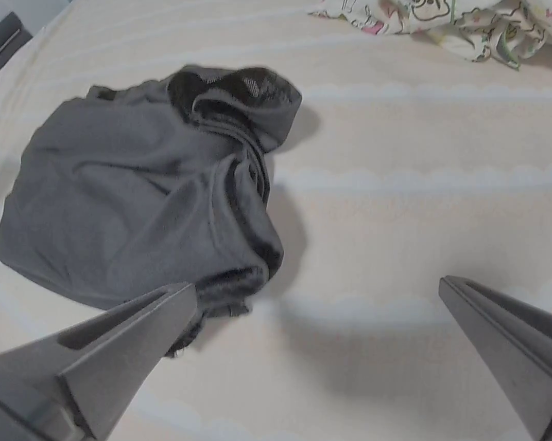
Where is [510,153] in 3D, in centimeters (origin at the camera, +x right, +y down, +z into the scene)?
(15.9, -3.7, 13.6)

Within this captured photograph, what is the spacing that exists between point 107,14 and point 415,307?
0.76 m

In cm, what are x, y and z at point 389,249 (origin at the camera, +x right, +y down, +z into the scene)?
(6.3, 1.8, 14.4)

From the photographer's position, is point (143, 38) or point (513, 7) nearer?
point (513, 7)

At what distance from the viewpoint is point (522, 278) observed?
0.12 meters

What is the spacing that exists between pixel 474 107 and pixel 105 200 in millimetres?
285

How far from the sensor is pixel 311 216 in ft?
0.54

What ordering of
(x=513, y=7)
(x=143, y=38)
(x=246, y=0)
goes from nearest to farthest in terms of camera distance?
1. (x=513, y=7)
2. (x=246, y=0)
3. (x=143, y=38)

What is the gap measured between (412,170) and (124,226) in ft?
0.63

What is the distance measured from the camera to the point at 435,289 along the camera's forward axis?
130 millimetres

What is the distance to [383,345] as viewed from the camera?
129mm

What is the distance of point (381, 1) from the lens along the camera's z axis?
176 millimetres

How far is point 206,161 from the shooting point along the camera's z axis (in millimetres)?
160

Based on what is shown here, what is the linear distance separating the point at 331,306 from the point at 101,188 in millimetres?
176

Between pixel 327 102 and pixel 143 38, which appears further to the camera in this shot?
pixel 143 38

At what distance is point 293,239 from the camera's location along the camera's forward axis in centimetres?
16.2

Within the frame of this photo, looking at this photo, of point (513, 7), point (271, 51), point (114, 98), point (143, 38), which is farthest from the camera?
point (143, 38)

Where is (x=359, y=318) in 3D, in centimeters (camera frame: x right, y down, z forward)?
(4.2, 5.3, 13.7)

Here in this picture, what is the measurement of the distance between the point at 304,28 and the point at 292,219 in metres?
0.21

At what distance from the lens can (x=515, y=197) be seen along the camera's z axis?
12.8 centimetres

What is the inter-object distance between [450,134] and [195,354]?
0.700ft

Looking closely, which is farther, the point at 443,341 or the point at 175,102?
the point at 175,102

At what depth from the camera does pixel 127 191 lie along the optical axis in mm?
175
